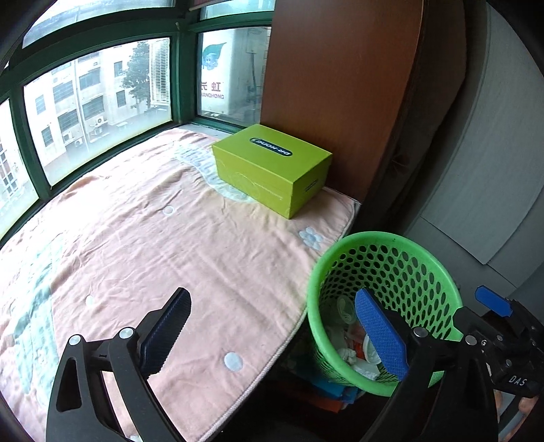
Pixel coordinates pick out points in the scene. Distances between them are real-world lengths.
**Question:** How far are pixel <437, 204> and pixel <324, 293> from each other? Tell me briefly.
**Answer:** Pixel <437, 204> and pixel <324, 293> are 499 mm apart.

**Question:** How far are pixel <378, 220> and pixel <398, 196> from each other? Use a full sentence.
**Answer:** The vector from pixel <378, 220> to pixel <398, 196> has a length of 141 mm.

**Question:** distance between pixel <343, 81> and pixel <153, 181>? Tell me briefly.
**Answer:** From pixel <343, 81> to pixel <153, 181> it is 476 mm.

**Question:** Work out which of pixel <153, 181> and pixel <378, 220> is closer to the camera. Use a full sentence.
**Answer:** Looking at pixel <153, 181> and pixel <378, 220>, what sits nearer the lens is pixel <153, 181>.

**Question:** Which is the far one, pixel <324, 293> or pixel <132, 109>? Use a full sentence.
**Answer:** When pixel <324, 293> and pixel <132, 109> are compared by camera distance, the farther is pixel <132, 109>.

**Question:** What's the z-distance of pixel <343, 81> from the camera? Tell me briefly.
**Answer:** Looking through the camera, pixel <343, 81> is about 306 mm away.

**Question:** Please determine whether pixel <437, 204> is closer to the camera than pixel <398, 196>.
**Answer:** yes

